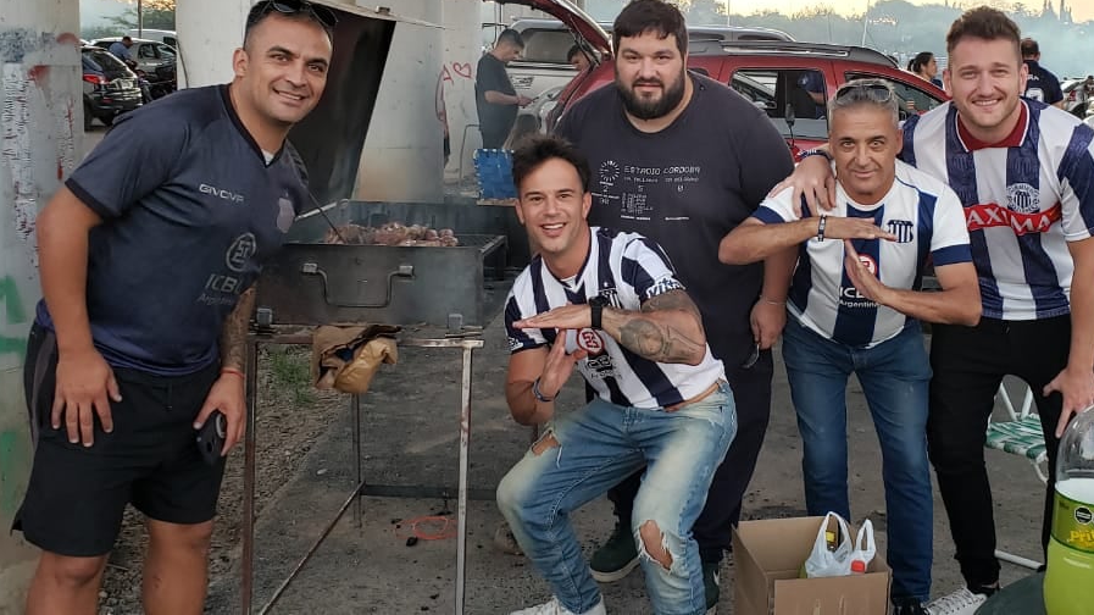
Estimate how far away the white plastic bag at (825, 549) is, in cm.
295.3
